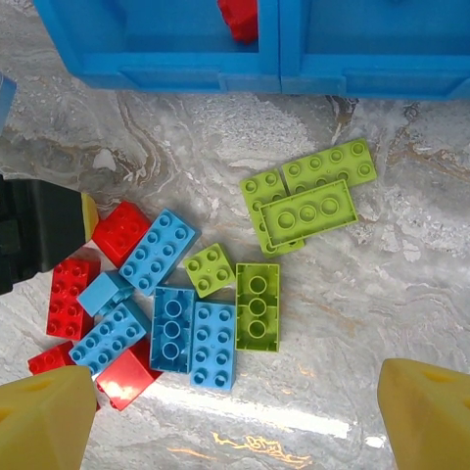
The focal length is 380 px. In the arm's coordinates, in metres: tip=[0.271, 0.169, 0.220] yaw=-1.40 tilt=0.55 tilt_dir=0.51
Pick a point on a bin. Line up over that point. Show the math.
Bin: pixel (181, 69)
Where the gripper would land: (287, 299)
Error right in the picture ~ -0.063 m
Error up in the picture ~ 0.160 m
Picture right, in the arm's axes = (cos(yaw), sin(yaw)) = (cos(-1.40), sin(-1.40)) = (0.170, -0.985)
Picture up, in the arm's axes = (-sin(yaw), cos(yaw)) = (0.985, 0.170)
Move = error right * picture right + error up * picture up = -0.063 * (0.170, -0.985) + 0.160 * (0.985, 0.170) = (0.147, 0.089) m
New position = tip + move = (0.271, 0.169) + (0.147, 0.089) = (0.418, 0.258) m
Distance to move = sqrt(0.147**2 + 0.089**2) = 0.172 m
Lined up before moving (within 0.02 m)? 0.172 >= 0.02, so no
